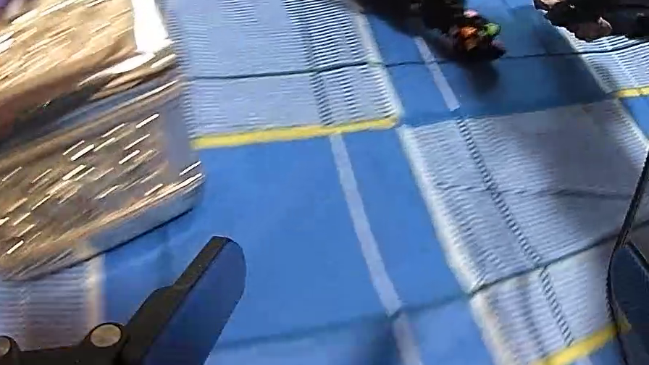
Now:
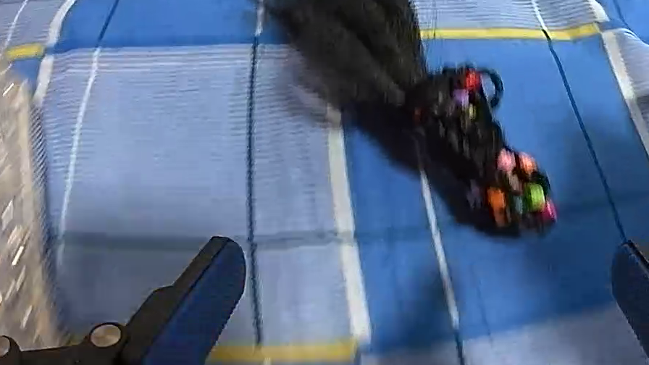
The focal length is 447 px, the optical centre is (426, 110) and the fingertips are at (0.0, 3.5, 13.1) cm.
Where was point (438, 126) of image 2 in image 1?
out of view
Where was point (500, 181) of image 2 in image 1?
[468, 22]
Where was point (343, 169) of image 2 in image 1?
[368, 34]
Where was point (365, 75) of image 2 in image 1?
out of view
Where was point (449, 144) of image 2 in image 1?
out of view
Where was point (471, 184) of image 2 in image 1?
[450, 28]
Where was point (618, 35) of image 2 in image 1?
out of view
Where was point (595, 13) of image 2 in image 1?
out of view
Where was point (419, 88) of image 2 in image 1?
out of view
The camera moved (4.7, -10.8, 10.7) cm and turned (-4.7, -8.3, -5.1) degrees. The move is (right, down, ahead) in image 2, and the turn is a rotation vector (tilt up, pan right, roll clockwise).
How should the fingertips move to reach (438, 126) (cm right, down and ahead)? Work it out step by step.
Same point in image 1: out of view, so can't triangulate
Depth ≈ 18.0 cm
Right of the camera = (x − centre x) × depth ÷ focal length = (438 − 426) × 18.0 ÷ 447 = 0.5 cm
Down from the camera = (y − centre y) × depth ÷ focal length = (126 − 110) × 18.0 ÷ 447 = 0.6 cm
Offset = (right, down, depth) − fingertips = (0.5, 0.6, 18.0) − (0.0, 3.5, 13.1) = (0.5, -2.9, 4.9) cm
Between the fingers? no
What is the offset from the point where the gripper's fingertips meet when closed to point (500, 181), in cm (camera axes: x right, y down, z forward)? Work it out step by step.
Same point in image 1: (468, 22)
Lens distortion: small
Without the rotation = (468, 22) rotated by (4.7, 8.3, 5.1) degrees = (546, -12)
Shift in y = -12 − 181 = -193 px
Pixels from centre = -12 − 110 = -122 px
Depth = (focal length × move down − pixels from centre × move ahead) ÷ shift = (447 × (-10.8) − (-122) × 10.7) ÷ (-193) = (-4827.6 − (-1305.4)) ÷ (-193) = -3522.2 ÷ (-193) = 18.2 cm
Right of the camera = (x − centre x) × depth ÷ focal length = (500 − 426) × 18.2 ÷ 447 = 3.0 cm
Down from the camera = (y − centre y) × depth ÷ focal length = (181 − 110) × 18.2 ÷ 447 = 2.9 cm
Offset = (right, down, depth) − fingertips = (3.0, 2.9, 18.2) − (0.0, 3.5, 13.1) = (3.0, -0.6, 5.1) cm
Between the fingers? no
